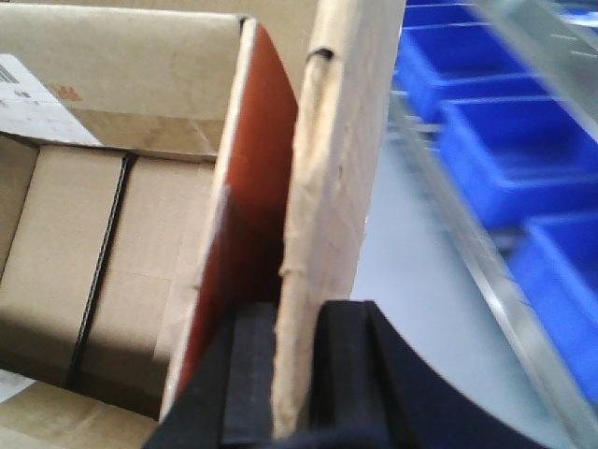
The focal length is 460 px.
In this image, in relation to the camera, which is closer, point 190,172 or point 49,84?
point 49,84

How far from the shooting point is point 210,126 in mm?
239

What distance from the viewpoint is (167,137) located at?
0.867 ft

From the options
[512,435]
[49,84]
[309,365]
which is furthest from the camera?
[49,84]

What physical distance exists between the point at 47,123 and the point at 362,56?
8.84 inches

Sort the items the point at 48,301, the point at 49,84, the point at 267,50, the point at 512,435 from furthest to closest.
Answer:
1. the point at 48,301
2. the point at 49,84
3. the point at 267,50
4. the point at 512,435

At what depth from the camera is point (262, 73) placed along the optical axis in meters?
0.144

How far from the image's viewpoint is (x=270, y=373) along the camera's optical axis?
0.258 feet

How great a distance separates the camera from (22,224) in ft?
1.041

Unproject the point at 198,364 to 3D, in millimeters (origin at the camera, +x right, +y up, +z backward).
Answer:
(-18, -29, -84)

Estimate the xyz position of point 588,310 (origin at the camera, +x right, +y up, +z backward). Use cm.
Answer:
(51.1, -18.1, -80.9)

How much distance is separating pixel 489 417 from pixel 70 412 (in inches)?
9.03

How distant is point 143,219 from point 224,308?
20.8 centimetres

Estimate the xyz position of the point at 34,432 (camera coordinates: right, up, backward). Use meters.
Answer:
(-0.116, -0.100, -0.202)

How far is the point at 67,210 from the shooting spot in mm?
312

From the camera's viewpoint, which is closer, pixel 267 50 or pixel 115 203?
pixel 267 50

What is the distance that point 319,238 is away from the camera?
0.095 m

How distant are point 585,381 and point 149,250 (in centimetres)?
87.2

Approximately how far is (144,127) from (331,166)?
18.8cm

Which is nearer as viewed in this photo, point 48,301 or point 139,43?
point 139,43

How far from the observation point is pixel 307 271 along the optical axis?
0.086m

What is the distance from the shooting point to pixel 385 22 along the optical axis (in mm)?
154

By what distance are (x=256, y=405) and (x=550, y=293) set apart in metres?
1.018
